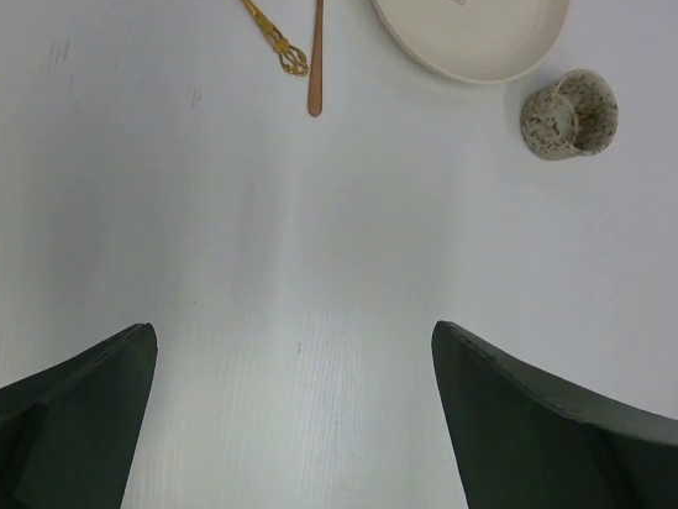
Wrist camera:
Horizontally in the image, the gold fork seen at (292,58) is, relative to the plate seen at (484,30), to the left.
Measured against the gold fork seen at (292,58), the speckled cup seen at (569,117) falls to the right in the image.
Sliding the plate seen at (484,30) over to the speckled cup seen at (569,117) would move it in the image in this vertical direction: down.
